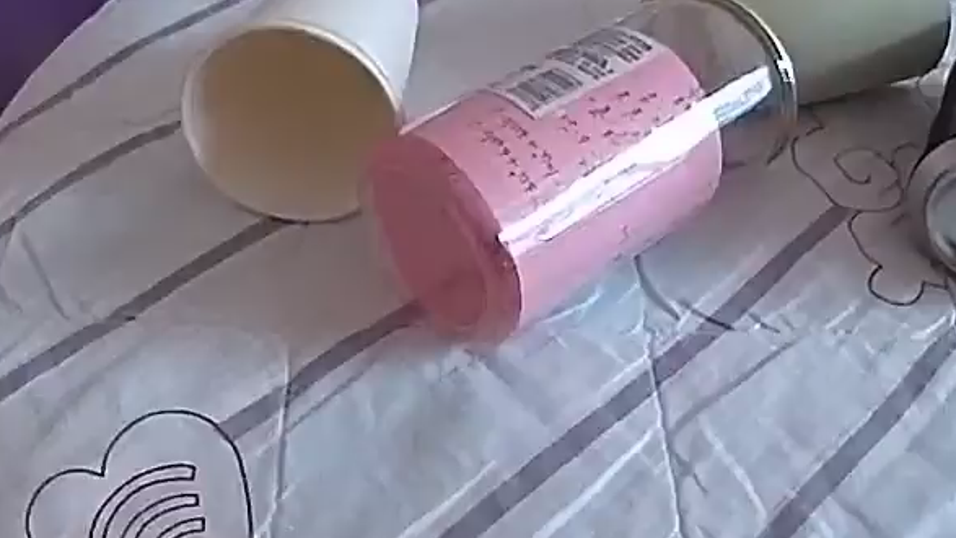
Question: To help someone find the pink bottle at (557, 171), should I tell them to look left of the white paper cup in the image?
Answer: no

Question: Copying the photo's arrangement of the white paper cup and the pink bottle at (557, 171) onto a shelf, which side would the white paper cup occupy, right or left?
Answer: left

